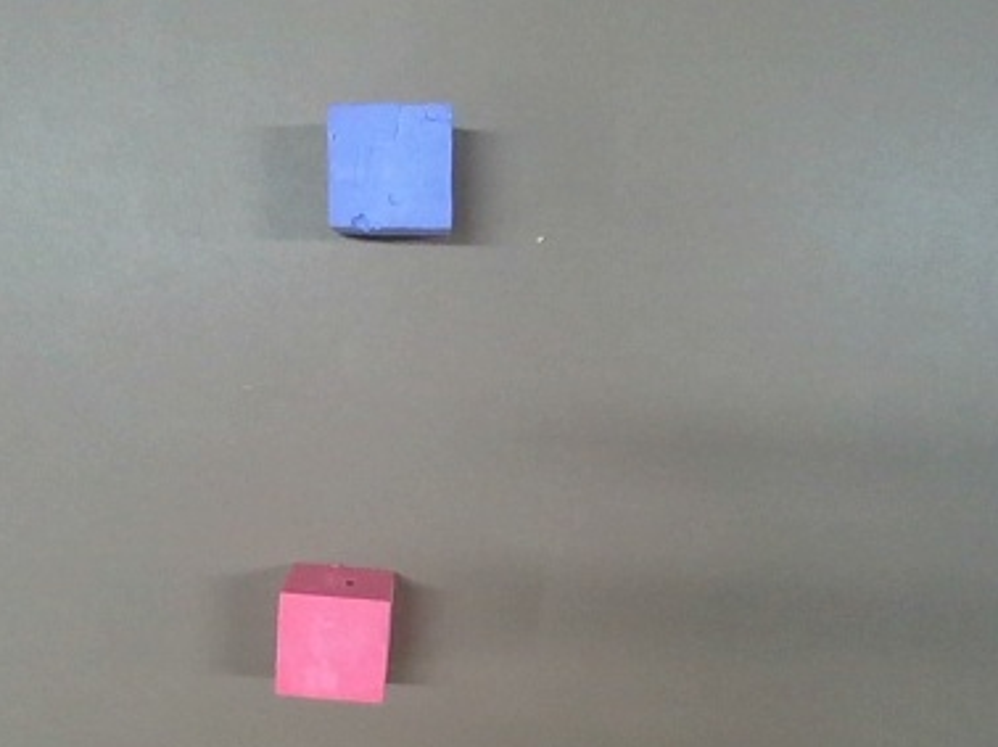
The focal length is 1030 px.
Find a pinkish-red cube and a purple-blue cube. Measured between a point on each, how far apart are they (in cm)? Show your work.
Pinkish-red cube: at (333, 608), depth ≈ 54.9 cm
Purple-blue cube: at (392, 149), depth ≈ 49.9 cm
Offset in the image plane ≈ 23.1 cm
Depth offset = 54.9 − 49.9 = 5.0 cm
Distance = √(offset in the image plane² + depth offset²) = √(23.1² + 5.0²) = 23.6 cm
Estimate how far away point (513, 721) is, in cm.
62.3
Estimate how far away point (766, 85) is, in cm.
54.6
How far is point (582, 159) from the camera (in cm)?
55.5
